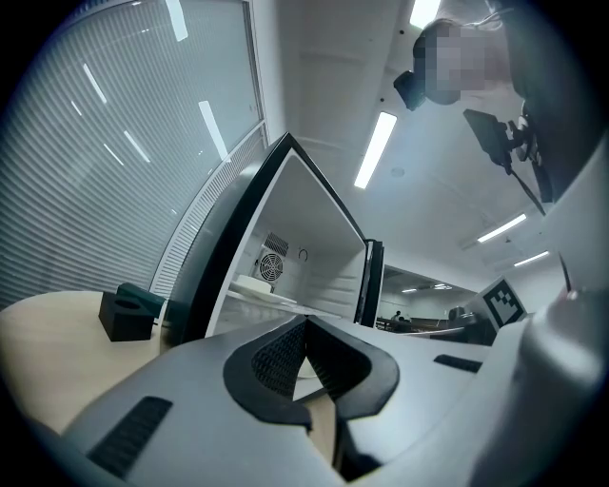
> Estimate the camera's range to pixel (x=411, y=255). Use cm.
303.8cm.
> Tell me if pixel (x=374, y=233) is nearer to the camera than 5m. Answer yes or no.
Yes.
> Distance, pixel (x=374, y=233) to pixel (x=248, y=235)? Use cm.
343.9cm.
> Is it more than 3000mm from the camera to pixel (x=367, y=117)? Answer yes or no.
No.
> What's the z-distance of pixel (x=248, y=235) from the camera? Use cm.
15.9cm.
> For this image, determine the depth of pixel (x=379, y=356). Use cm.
5.1cm.
